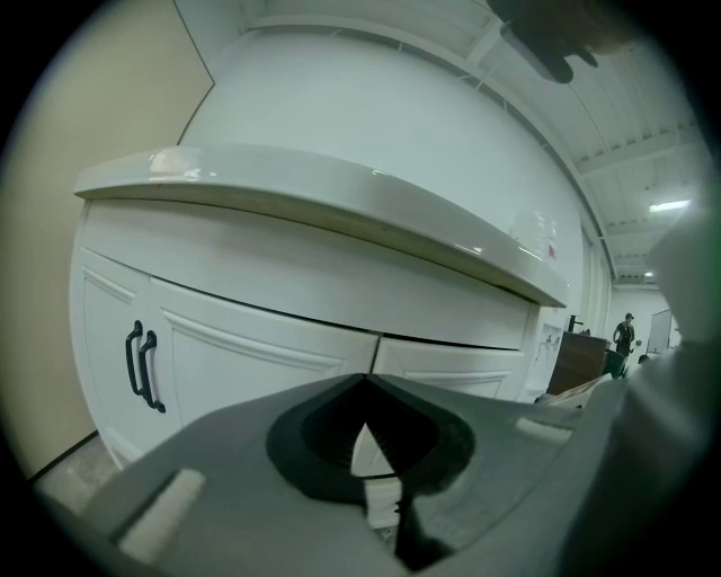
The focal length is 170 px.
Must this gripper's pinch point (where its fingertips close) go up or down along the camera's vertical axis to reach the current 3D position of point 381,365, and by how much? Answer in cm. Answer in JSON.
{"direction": "down", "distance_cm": 3.3}

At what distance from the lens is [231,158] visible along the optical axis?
10.4 centimetres

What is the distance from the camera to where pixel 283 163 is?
11.4 centimetres

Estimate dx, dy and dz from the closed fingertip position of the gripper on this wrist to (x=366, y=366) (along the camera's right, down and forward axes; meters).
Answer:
(-0.003, 0.033, 0.068)

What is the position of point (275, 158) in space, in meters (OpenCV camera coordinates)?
(-0.072, -0.109, 0.112)

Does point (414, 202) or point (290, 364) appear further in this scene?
point (290, 364)

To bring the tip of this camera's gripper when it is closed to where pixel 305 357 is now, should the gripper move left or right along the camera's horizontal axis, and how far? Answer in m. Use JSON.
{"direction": "left", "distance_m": 0.066}

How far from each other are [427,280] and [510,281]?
121 millimetres

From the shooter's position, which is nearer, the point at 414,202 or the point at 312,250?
the point at 414,202

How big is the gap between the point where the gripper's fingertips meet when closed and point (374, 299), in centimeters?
8.4

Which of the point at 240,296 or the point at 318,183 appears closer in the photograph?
the point at 318,183

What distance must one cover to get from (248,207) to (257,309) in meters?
0.103

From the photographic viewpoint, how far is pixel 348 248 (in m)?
0.174

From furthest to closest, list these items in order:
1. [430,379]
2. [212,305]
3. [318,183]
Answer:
1. [430,379]
2. [212,305]
3. [318,183]

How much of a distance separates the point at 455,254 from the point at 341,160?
13.7 centimetres

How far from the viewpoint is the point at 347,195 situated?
125mm

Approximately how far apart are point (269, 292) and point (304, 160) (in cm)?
12.6

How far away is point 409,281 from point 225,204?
0.216 m

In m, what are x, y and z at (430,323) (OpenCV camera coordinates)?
(0.084, 0.043, 0.198)

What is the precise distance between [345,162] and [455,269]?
0.175m

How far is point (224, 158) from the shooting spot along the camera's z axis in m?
0.103

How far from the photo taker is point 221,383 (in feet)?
0.482

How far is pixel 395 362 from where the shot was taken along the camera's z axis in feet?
0.603

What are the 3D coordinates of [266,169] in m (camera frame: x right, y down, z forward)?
(-0.078, -0.098, 0.112)

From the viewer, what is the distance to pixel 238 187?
109 millimetres

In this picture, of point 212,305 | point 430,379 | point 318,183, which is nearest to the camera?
point 318,183

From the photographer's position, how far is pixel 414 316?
192 millimetres
